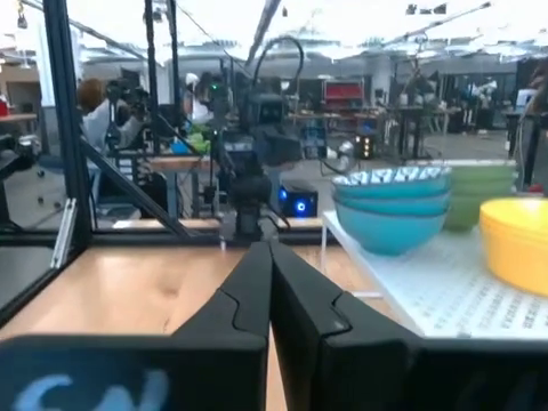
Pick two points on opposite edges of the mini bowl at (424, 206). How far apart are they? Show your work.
Actual size ≈ 9.0 cm
Edge pixels: (350, 206), (449, 203)
Size in pixels = √((449 - 350)² + (206 - 203)²) = 99 px
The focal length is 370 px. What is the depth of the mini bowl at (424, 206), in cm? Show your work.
Distance = focal length × actual size / size in pixels = 370 × 9.0 / 99 = 33.6 cm
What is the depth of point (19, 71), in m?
3.43
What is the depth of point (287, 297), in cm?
8.0
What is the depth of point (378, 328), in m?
0.06
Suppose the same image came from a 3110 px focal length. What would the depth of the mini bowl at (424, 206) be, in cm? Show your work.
Distance = focal length × actual size / size in pixels = 3110 × 9.0 / 99 = 282.7 cm
